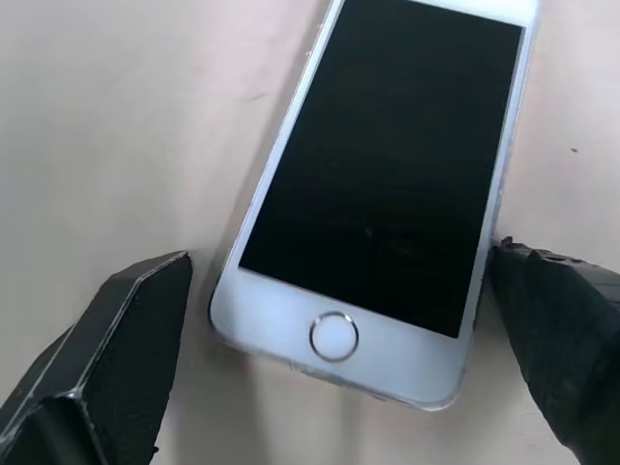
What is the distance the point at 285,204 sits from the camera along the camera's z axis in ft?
0.32

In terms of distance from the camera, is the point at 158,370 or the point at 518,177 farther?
the point at 518,177

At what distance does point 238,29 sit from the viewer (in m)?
0.12

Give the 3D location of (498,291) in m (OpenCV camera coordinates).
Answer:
(0.040, 0.013, 0.095)

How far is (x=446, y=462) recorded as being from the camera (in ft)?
0.30

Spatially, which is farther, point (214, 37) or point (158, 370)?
point (214, 37)

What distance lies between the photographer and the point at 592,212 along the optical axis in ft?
0.35

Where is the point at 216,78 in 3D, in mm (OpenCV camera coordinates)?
(-25, -41, 117)

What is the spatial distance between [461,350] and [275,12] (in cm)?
10.1

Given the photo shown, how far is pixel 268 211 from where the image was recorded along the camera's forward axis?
96mm

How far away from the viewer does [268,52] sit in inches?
4.72

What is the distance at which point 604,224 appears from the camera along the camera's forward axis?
0.11 meters

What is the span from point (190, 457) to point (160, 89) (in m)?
0.09

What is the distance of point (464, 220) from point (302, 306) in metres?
0.04

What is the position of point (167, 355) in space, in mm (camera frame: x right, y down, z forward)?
(-26, 22, 79)

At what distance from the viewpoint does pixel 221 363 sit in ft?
0.32

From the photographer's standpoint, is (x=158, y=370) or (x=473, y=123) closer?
(x=158, y=370)

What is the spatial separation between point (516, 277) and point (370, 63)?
0.06 m

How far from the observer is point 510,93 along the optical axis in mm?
107

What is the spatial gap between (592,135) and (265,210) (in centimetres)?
8.6

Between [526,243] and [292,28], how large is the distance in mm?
84
